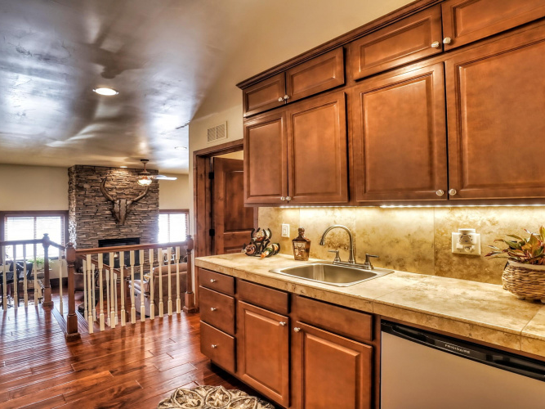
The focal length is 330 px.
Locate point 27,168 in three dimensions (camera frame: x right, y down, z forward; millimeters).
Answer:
(-5482, -797, 6976)

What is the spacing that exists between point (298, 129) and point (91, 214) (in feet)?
21.1

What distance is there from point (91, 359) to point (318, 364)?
82.9 inches

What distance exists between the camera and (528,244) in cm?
150

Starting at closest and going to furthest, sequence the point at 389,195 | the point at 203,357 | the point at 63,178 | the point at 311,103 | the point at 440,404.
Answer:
the point at 440,404 < the point at 389,195 < the point at 311,103 < the point at 203,357 < the point at 63,178

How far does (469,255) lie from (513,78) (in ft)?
2.92

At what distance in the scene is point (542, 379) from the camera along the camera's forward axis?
1.18 meters

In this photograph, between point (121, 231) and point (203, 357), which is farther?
point (121, 231)

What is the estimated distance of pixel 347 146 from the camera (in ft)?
6.73

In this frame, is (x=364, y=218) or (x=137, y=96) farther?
(x=137, y=96)

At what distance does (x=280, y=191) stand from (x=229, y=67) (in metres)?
1.01

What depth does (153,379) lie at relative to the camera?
97.1 inches

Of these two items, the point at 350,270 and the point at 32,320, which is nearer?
the point at 350,270

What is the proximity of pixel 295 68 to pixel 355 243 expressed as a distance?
4.19ft

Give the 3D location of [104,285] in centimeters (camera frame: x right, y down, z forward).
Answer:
(-344, 166, 652)

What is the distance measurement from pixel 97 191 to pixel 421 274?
7.14m

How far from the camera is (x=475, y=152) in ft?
5.24

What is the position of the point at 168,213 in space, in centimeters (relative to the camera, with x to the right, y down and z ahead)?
(-300, 25, 938)

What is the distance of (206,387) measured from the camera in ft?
7.69

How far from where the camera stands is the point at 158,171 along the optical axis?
8426 millimetres

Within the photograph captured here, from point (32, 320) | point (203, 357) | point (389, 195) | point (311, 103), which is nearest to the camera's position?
point (389, 195)

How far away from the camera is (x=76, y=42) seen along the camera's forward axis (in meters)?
1.97

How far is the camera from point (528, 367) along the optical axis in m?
1.20
